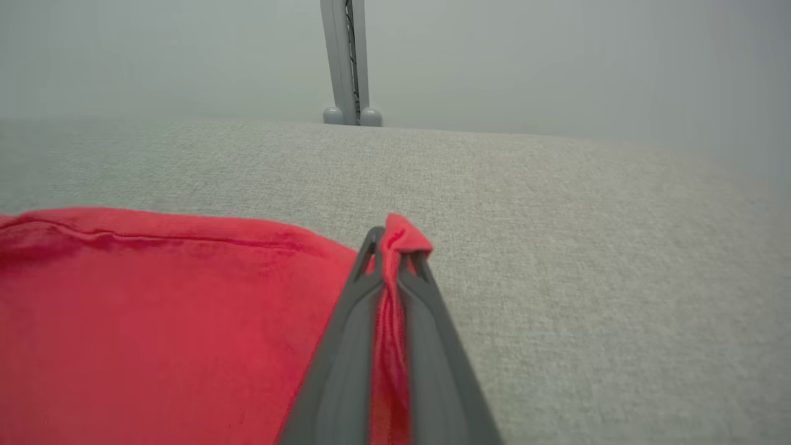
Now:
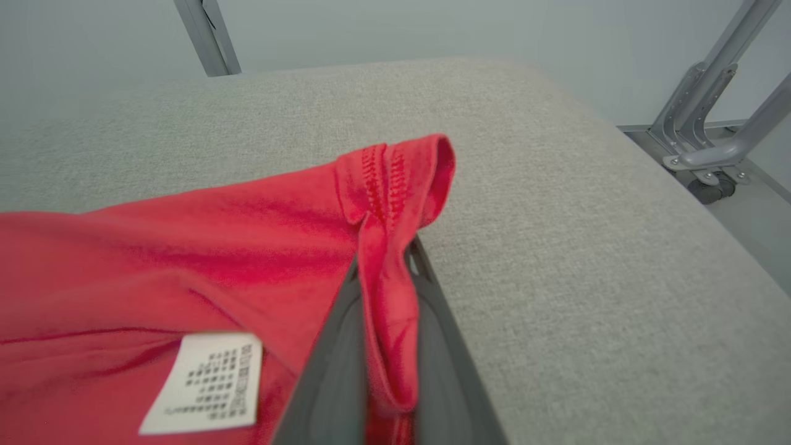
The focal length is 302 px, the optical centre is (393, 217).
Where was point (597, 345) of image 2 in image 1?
out of view
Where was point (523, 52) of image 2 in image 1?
[684, 130]
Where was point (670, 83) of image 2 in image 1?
out of view
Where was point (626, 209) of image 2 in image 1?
out of view
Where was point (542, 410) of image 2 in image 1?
out of view
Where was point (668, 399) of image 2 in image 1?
out of view
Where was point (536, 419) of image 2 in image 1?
out of view
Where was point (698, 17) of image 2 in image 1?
out of view
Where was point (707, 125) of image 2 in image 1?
out of view
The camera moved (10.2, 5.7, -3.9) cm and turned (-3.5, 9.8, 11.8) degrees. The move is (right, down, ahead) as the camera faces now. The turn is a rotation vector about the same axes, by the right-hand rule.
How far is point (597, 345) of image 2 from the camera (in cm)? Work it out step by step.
Match in image 1: out of view, so can't triangulate
Depth by eye ≈ 12.1 cm
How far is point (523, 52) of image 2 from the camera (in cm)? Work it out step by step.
Match in image 1: (684, 130)
Lens distortion: too large to triangulate
Depth by eye ≈ 58.3 cm
